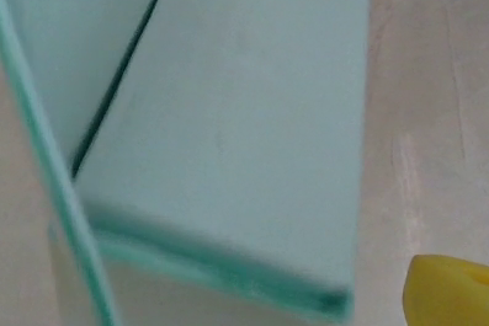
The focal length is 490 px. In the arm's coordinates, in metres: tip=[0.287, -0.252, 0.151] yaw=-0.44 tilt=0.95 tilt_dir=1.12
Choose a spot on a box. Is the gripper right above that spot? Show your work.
Box: pixel (221, 111)
Going straight down, the gripper lands at: (194, 284)
Error right in the image ≈ 0.004 m
Error up in the image ≈ 0.020 m
Image right, in the arm's axes = (cos(yaw), sin(yaw)) = (cos(-0.44), sin(-0.44)) = (0.905, -0.426)
Image up, in the arm's axes = (-sin(yaw), cos(yaw)) = (0.426, 0.905)
Move = error right × image right + error up × image up = 0.004 × (0.905, -0.426) + 0.020 × (0.426, 0.905) = (0.012, 0.016) m
New position = tip + move = (0.287, -0.252) + (0.012, 0.016) = (0.299, -0.236) m
Length of the move = √(0.012² + 0.016²) = 0.02000 m
Lined up (within 0.02 m)? 0.02000 ≥ 0.02, so no
